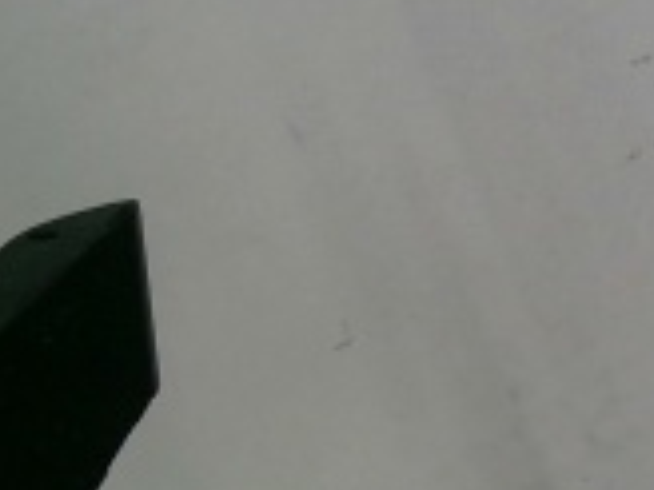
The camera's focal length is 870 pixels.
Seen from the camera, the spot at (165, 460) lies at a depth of 265 mm.
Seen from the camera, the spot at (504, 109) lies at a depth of 267 mm.
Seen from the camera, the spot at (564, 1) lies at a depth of 268 mm.
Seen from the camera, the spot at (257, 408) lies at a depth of 265 mm.
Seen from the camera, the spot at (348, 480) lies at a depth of 262 mm.
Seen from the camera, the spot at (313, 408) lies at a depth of 264 mm.
